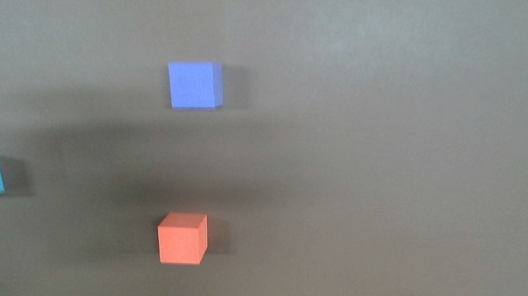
### Quick check: how far is the orange block near (183, 232) from the blue block near (195, 81) in centimeters?
It's about 22 centimeters.

### Is the orange block near (183, 232) more than 20 centimeters in width?
no

### Can you tell how far the orange block near (183, 232) is from the camera in centimeters?
Its depth is about 57 centimeters.

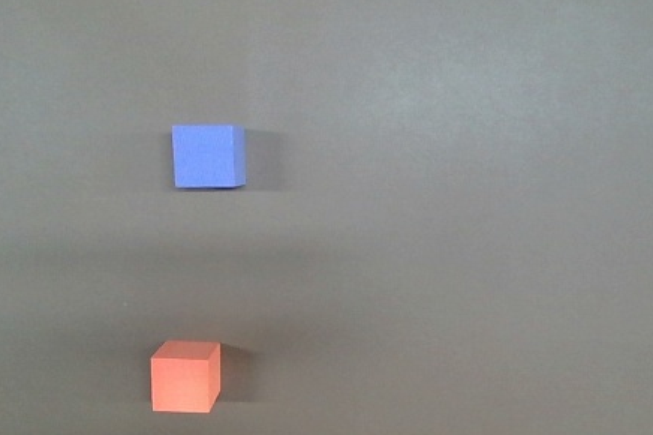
### Quick check: how far is the blue block near (208, 150) from the orange block near (186, 368) in centimeters?
It's about 23 centimeters.

### Is the blue block near (208, 150) more than 13 centimeters in width?
no

### Can you tell how far the orange block near (186, 368) is from the camera in centimeters?
Its depth is about 61 centimeters.

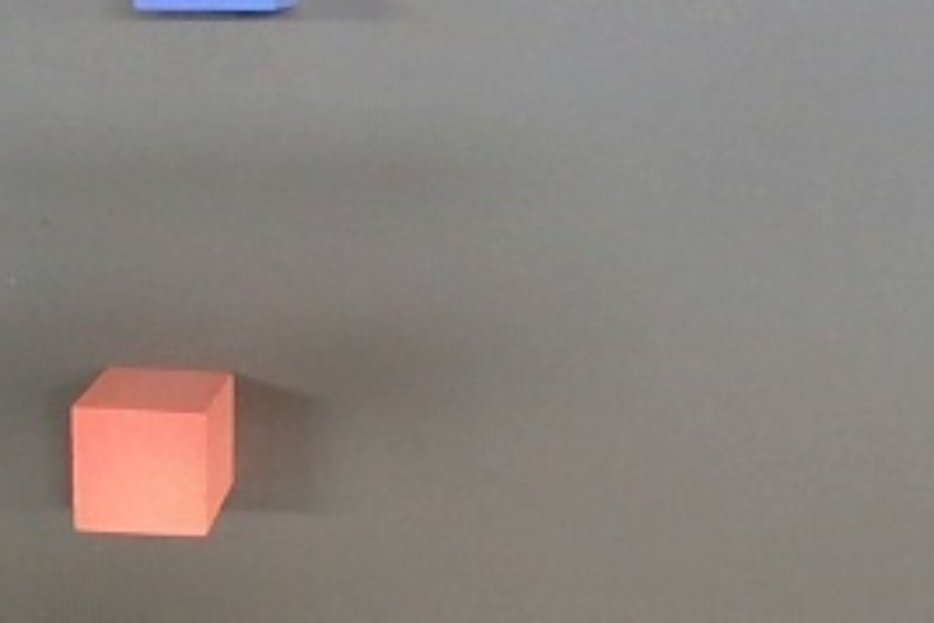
### Can you tell how far the orange block is from the camera in centimeters?
Its depth is about 61 centimeters.

